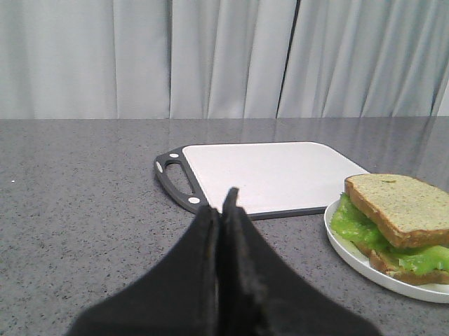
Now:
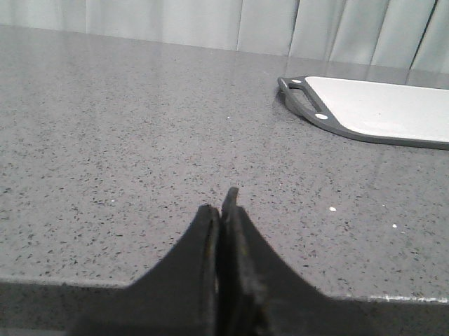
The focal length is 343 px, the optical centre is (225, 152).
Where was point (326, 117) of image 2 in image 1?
[198, 200]
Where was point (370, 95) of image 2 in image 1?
[239, 161]
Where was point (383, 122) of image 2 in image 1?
[247, 195]
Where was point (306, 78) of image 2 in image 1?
[183, 149]
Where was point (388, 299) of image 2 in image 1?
out of view
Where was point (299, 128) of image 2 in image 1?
[174, 218]
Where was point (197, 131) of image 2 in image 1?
[69, 247]
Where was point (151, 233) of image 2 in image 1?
out of view
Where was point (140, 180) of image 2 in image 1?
out of view
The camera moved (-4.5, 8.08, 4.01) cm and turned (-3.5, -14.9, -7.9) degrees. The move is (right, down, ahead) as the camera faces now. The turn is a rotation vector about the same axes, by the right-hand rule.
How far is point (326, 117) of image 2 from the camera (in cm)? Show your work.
Match in image 1: (198, 200)
Lens distortion: small
Corrected for the turn = (198, 200) rotated by (3.5, 14.9, 7.9) degrees = (283, 181)
Shift in y = 181 - 117 = 64 px
Pixels from centre = 181 - 152 = 29 px
Depth = (focal length * move down - pixels from centre * move ahead) / shift = (343 * 8.08 - 29 * 4.01) / 64 = (2771.44 - 116.29) / 64 = 2655.15 / 64 = 41.5 cm
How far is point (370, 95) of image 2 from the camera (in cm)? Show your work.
Match in image 1: (239, 161)
Lens distortion: small
Corrected for the turn = (239, 161) rotated by (3.5, 14.9, 7.9) degrees = (331, 148)
Shift in y = 148 - 95 = 53 px
Pixels from centre = 148 - 152 = -4 px
Depth = (focal length * move down - pixels from centre * move ahead) / shift = (343 * 8.08 - (-4) * 4.01) / 53 = (2771.44 - (-16.04)) / 53 = 2787.48 / 53 = 52.6 cm
